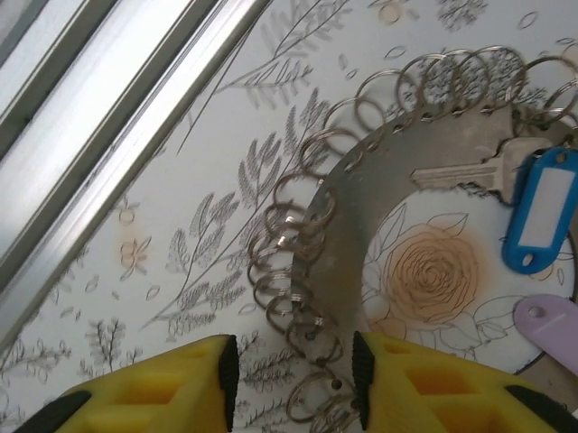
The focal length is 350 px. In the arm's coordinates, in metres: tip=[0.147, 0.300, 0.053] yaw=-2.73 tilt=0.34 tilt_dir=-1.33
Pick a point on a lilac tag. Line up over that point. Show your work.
Lilac tag: pixel (553, 327)
Where the gripper would land: (287, 296)
Offset right in the image ≈ 0.107 m
Offset up in the image ≈ -0.016 m
Image right, in the arm's axes = (cos(yaw), sin(yaw)) = (cos(-2.73), sin(-2.73)) = (-0.916, -0.400)
Image up, in the arm's axes = (-sin(yaw), cos(yaw)) = (0.400, -0.916)
Move = offset right * image right + offset up * image up = 0.107 * (-0.916, -0.400) + (-0.016) * (0.400, -0.916) = (-0.104, -0.028) m
New position = tip + move = (0.147, 0.300) + (-0.104, -0.028) = (0.043, 0.272) m
Distance to move = sqrt((-0.104)^2 + (-0.028)^2) = 0.108 m
Lined up already (within 0.02 m)? 0.108 >= 0.02, so no
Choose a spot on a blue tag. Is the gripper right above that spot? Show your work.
Blue tag: pixel (542, 212)
Where the gripper would land: (287, 296)
Offset right in the image ≈ 0.100 m
Offset up in the image ≈ 0.031 m
Image right, in the arm's axes = (cos(yaw), sin(yaw)) = (cos(-2.73), sin(-2.73)) = (-0.916, -0.400)
Image up, in the arm's axes = (-sin(yaw), cos(yaw)) = (0.400, -0.916)
Move = offset right * image right + offset up * image up = 0.100 * (-0.916, -0.400) + 0.031 * (0.400, -0.916) = (-0.079, -0.068) m
New position = tip + move = (0.147, 0.300) + (-0.079, -0.068) = (0.068, 0.232) m
Distance to move = sqrt((-0.079)^2 + (-0.068)^2) = 0.104 m
Lined up (within 0.02 m)? 0.104 >= 0.02, so no
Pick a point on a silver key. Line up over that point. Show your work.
Silver key: pixel (456, 173)
Where the gripper would land: (287, 296)
Offset right in the image ≈ 0.066 m
Offset up in the image ≈ 0.046 m
Image right, in the arm's axes = (cos(yaw), sin(yaw)) = (cos(-2.73), sin(-2.73)) = (-0.916, -0.400)
Image up, in the arm's axes = (-sin(yaw), cos(yaw)) = (0.400, -0.916)
Move = offset right * image right + offset up * image up = 0.066 * (-0.916, -0.400) + 0.046 * (0.400, -0.916) = (-0.042, -0.069) m
New position = tip + move = (0.147, 0.300) + (-0.042, -0.069) = (0.105, 0.231) m
Distance to move = sqrt((-0.042)^2 + (-0.069)^2) = 0.081 m
Lined up already (within 0.02 m)? 0.081 >= 0.02, so no
